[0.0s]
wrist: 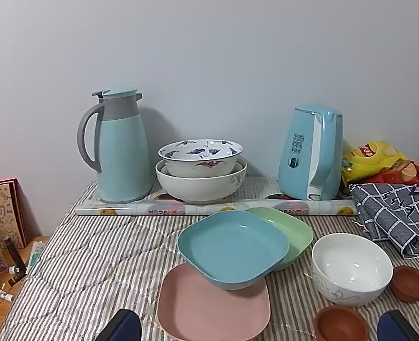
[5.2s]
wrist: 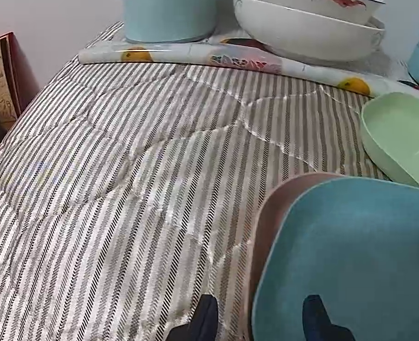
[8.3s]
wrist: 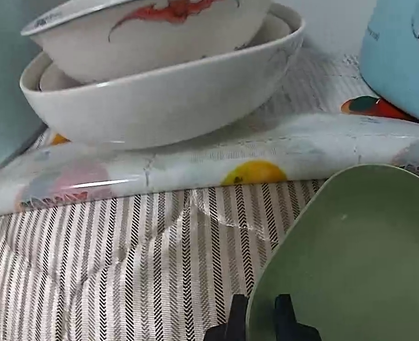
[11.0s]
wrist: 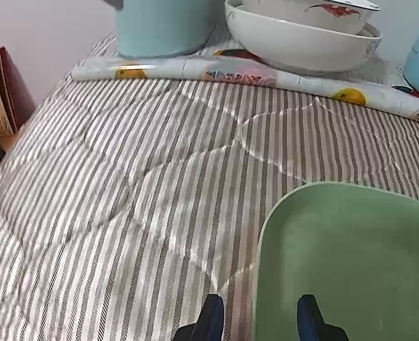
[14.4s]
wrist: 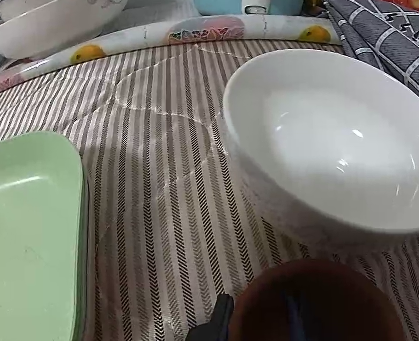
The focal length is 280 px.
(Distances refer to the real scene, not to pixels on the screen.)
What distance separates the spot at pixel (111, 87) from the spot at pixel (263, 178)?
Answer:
198 mm
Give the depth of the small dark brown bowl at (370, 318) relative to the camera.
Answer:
89 mm
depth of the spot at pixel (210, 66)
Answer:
253 mm
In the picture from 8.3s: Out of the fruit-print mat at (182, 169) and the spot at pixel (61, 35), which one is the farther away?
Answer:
The fruit-print mat at (182, 169)
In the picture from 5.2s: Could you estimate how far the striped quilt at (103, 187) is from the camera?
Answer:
200 mm
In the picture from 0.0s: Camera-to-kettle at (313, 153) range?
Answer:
545 mm
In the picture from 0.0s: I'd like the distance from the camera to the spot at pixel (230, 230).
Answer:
434 mm
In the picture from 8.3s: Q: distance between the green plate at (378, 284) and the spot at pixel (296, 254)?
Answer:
52 mm
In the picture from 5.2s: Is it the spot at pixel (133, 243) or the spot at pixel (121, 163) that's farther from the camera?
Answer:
The spot at pixel (121, 163)
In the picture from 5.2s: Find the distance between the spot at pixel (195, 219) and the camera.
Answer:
181 mm
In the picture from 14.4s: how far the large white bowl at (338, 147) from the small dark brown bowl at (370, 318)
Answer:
105 mm
